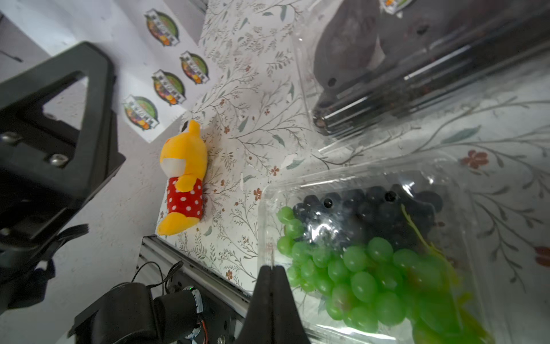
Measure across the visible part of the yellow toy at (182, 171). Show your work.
Physical span ≈ 17.3 cm
Opposite edges: (181, 231), (184, 132)
Span in pixels = sqrt((184 - 181)^2 + (231 - 132)^2) = 99 px
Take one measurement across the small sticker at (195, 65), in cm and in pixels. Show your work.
Physical span ≈ 1.6 cm
Opposite edges: (186, 75), (202, 59)
Span in pixels = sqrt((202 - 186)^2 + (75 - 59)^2) = 23 px
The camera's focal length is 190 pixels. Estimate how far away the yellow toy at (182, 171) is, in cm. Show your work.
Distance = focal length * physical span / span in pixels = 190 * 17.3 / 99 = 33.2 cm
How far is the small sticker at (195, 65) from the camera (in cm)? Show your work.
Distance = focal length * physical span / span in pixels = 190 * 1.6 / 23 = 13.2 cm
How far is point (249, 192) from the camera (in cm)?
32.1
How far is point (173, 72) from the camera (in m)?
0.13
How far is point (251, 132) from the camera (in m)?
0.35
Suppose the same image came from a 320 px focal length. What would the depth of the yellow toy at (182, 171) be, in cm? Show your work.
Distance = focal length * physical span / span in pixels = 320 * 17.3 / 99 = 55.9 cm
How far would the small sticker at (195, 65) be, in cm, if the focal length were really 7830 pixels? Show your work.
Distance = focal length * physical span / span in pixels = 7830 * 1.6 / 23 = 544.7 cm
